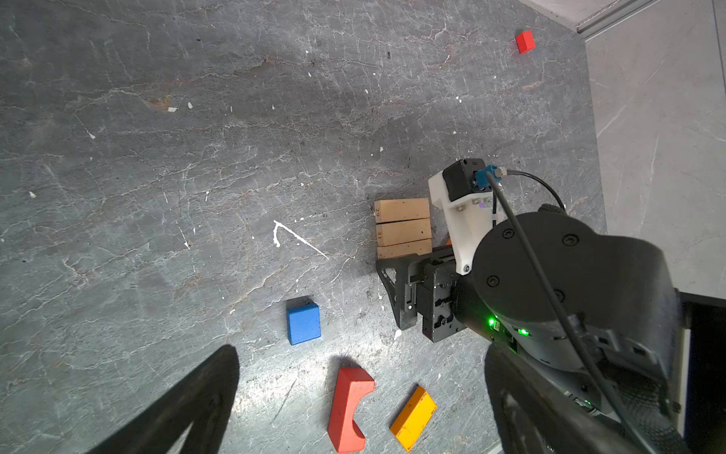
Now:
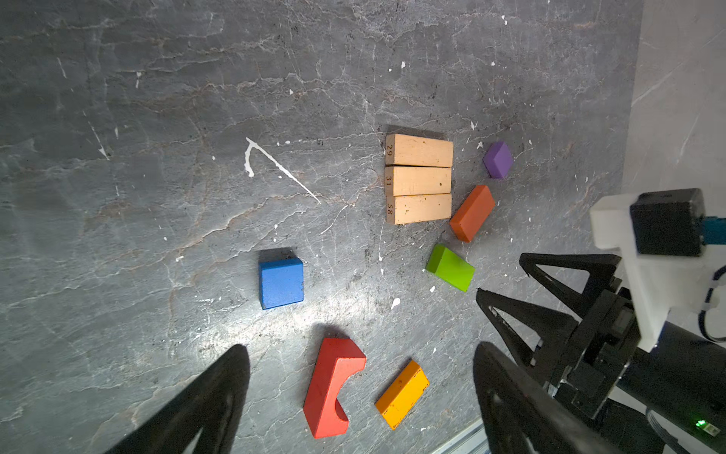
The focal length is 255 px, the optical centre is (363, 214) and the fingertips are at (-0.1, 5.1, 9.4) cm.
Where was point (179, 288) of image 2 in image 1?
[232, 333]
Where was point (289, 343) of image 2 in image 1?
[312, 373]
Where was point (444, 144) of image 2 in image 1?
[421, 201]
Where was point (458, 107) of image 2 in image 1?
[429, 170]
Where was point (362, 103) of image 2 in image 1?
[353, 182]
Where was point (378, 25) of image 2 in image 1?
[360, 127]
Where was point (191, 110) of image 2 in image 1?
[238, 208]
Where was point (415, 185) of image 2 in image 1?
[400, 236]
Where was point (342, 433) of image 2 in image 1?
[361, 449]
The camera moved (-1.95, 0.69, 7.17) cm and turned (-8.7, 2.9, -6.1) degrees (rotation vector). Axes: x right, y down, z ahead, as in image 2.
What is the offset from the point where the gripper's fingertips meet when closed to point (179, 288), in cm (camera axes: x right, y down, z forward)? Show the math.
Same point in image 1: (232, 333)
Lens distortion: small
Without the rotation = (232, 333) rotated by (8.7, -2.9, 6.1) degrees = (213, 277)
Shift in x = 213 − 179 = 34 px
Pixels from centre = 213 − 363 = -150 px
Depth = (focal length × move right − pixels from centre × move ahead) / shift = (255 × (-1.95) − (-150) × 7.17) / 34 = (-497.25 − (-1075.5)) / 34 = 578.25 / 34 = 17.0 cm
Right of the camera ≈ -12.2 cm
Down from the camera ≈ 4.7 cm
From the fingertips = (right, down, depth) − fingertips = (-12.2, 4.7, 17.0) − (-0.1, 5.1, 9.4) = (-12.1, -0.4, 7.6) cm
Would the fingertips close on that exact spot? no
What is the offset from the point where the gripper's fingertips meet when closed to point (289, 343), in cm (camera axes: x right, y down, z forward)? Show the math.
Same point in image 1: (312, 373)
Lens distortion: small, but non-square pixels can throw off triangulation
Depth ≈ 21.0 cm
Right of the camera ≈ -6.1 cm
Down from the camera ≈ 10.0 cm
From the fingertips = (right, down, depth) − fingertips = (-6.1, 10.0, 21.0) − (-0.1, 5.1, 9.4) = (-6.0, 4.9, 11.6) cm
Would the fingertips close on that exact spot? no
